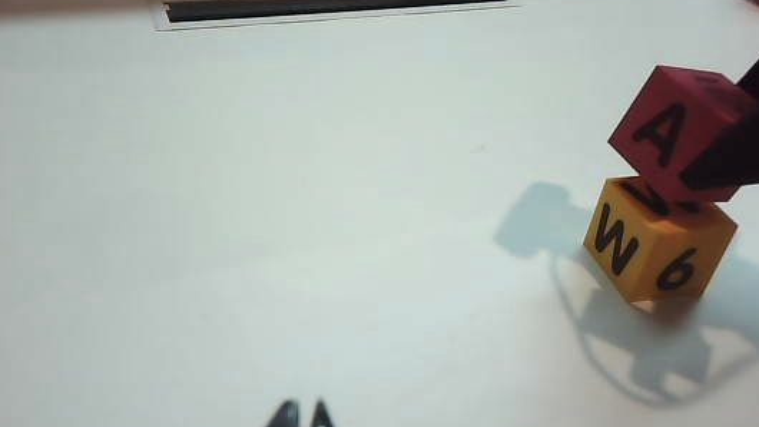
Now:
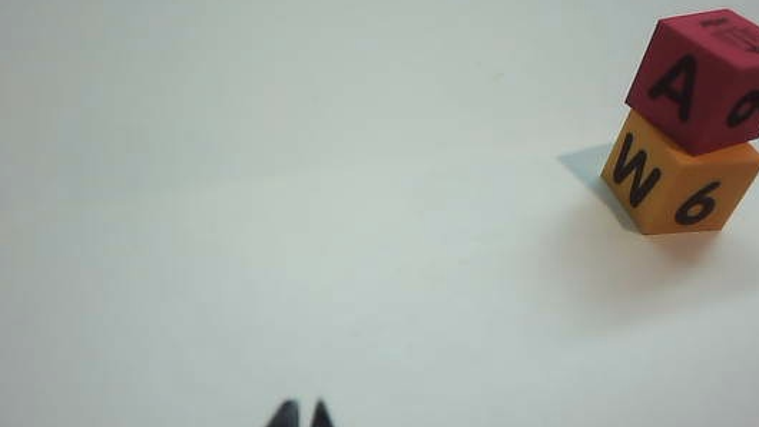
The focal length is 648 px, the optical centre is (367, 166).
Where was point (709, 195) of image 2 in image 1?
[687, 261]
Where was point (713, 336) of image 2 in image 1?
[701, 402]
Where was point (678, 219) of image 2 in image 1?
[659, 286]
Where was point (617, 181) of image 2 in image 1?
[599, 249]
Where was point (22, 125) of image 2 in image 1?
[19, 221]
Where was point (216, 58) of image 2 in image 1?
[208, 144]
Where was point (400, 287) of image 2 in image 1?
[391, 367]
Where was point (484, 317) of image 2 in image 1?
[475, 394]
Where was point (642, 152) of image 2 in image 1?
[619, 221]
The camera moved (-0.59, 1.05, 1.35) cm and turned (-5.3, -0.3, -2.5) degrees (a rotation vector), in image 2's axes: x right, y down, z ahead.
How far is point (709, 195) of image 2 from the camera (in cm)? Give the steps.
In image 1: (687, 261)
Lens distortion: small
Without the rotation = (687, 261) rotated by (5.3, 0.3, 2.5) degrees = (685, 214)
Shift in x = 685 − 709 = -24 px
Pixels from centre = 685 − 367 = 318 px
Depth = (focal length × move right − pixels from centre × move ahead) ÷ shift = (648 × (-0.59) − 318 × 1.35) ÷ (-24) = (-382.32 − 429.3) ÷ (-24) = -811.62 ÷ (-24) = 33.8 cm
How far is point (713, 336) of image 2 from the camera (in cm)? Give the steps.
In image 1: (701, 402)
Lens distortion: small
Without the rotation = (701, 402) rotated by (5.3, 0.3, 2.5) degrees = (686, 351)
Shift in x = 686 − 713 = -27 px
Pixels from centre = 686 − 367 = 319 px
Depth = (focal length × move right − pixels from centre × move ahead) ÷ shift = (648 × (-0.59) − 319 × 1.35) ÷ (-27) = (-382.32 − 430.65) ÷ (-27) = -812.97 ÷ (-27) = 30.1 cm
